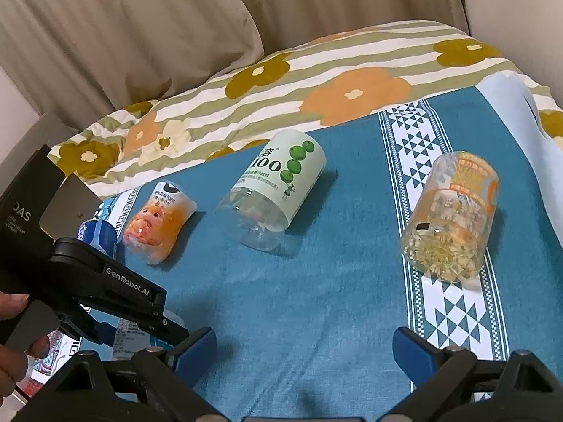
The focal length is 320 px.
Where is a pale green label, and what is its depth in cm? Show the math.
Location: (287, 168)
Edges: (259, 153), (311, 188)
Span in the image = √((311 - 259)² + (188 - 153)²) = 63 px
Actual span ≈ 5.9 cm
Distance from the camera = focal length × actual span / span in the image = 320 × 5.9 / 63 = 30.0 cm
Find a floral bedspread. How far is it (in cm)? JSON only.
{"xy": [336, 78], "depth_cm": 81.9}
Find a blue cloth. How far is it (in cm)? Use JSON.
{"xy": [306, 326], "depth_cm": 24.5}
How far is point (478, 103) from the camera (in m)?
0.31
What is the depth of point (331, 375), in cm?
21.6
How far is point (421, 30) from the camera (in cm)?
89.0
